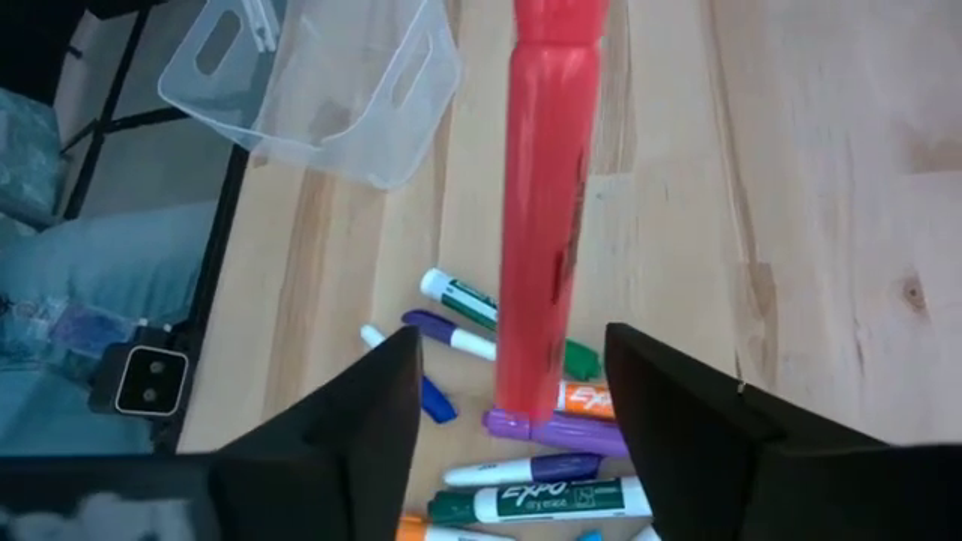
<question>distance from fingertips to the blue marker located at (x=436, y=404)?</question>
<answer>7.5 inches</answer>
